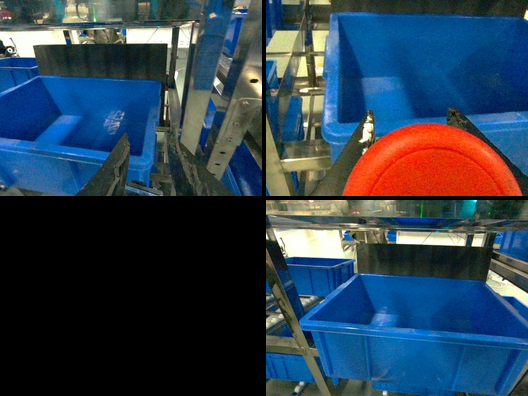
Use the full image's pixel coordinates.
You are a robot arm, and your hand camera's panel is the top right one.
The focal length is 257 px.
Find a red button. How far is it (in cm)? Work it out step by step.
Location: (431, 169)
Opposite edges: (355, 165), (507, 165)
Size in pixels = 507 - 355 = 152 px
Actual size: about 3.7 cm
Distance = focal length * actual size / size in pixels = 257 * 3.7 / 152 = 6.3 cm
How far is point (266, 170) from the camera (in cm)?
42.8
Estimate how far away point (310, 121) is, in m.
1.085
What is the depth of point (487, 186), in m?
0.061
